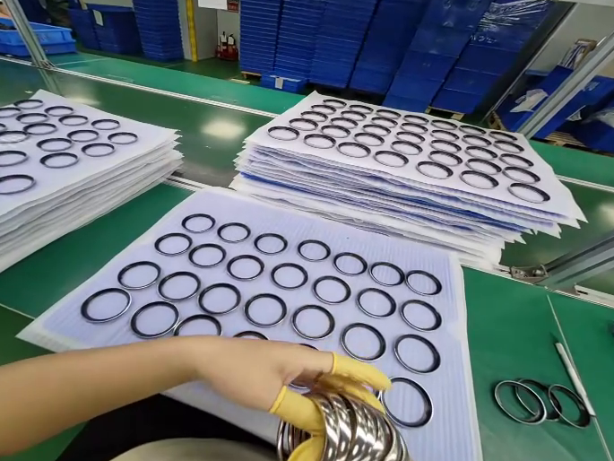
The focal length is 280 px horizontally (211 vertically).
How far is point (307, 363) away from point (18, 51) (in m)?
2.02

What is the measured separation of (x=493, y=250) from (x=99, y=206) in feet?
2.49

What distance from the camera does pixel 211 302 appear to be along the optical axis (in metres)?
0.38

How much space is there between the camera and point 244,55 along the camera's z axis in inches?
123.50

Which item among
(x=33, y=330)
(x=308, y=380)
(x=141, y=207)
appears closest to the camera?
(x=308, y=380)

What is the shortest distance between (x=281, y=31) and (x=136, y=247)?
4.33 m

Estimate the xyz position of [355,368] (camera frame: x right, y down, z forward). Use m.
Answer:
(0.034, 0.134, 0.223)

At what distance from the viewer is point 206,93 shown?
1.25 m

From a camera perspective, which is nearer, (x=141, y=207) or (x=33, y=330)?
(x=33, y=330)

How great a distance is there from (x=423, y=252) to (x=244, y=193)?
1.173ft

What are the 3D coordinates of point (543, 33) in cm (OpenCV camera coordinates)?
(256.8, -287.9, 308.9)

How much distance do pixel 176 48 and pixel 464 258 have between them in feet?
17.46

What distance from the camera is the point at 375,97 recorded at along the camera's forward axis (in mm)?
3618

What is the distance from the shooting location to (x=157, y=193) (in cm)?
64.7

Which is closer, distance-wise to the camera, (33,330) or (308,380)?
(308,380)

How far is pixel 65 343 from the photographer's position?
1.035ft

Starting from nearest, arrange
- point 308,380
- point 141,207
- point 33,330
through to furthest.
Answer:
point 308,380 → point 33,330 → point 141,207

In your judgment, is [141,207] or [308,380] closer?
[308,380]

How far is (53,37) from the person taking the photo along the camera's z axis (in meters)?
1.20

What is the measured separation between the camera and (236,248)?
1.478ft

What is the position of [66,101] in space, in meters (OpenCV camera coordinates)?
(-0.577, -0.412, 0.605)

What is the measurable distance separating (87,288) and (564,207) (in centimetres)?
67.9

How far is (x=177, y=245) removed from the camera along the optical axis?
1.432ft
